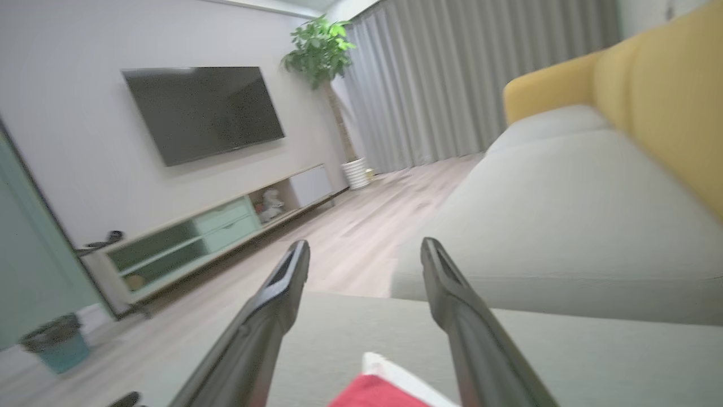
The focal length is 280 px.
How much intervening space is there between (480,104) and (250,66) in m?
2.617

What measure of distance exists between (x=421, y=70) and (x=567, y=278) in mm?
3699

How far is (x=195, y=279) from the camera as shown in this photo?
7.339 feet

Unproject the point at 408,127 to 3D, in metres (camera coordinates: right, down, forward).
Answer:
(0.650, -1.368, 3.860)

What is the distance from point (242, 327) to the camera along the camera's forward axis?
0.069 metres

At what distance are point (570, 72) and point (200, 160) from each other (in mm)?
3052

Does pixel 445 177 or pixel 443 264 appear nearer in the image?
pixel 443 264

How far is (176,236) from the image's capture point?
1.964m

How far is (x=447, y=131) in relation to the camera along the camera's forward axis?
362.1 centimetres

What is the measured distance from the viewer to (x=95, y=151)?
183.7cm

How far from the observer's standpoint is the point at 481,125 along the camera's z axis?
3.391m

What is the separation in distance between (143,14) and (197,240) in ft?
6.126

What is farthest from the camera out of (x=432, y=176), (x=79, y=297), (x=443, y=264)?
(x=432, y=176)

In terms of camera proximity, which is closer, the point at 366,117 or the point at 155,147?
the point at 155,147

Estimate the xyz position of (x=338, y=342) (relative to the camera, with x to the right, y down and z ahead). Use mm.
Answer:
(-31, 157, 372)

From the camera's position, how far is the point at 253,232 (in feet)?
7.811

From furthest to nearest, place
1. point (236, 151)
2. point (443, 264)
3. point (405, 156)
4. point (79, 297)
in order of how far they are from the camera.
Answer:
point (405, 156), point (236, 151), point (79, 297), point (443, 264)

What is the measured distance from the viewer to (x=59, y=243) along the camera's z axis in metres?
1.492

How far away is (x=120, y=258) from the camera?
5.599 ft

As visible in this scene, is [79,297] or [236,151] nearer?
[79,297]

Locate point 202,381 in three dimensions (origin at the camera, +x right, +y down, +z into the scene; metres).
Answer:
(-0.033, 0.032, 0.056)

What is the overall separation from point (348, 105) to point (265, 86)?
1436 mm

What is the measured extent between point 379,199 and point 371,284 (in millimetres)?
1625
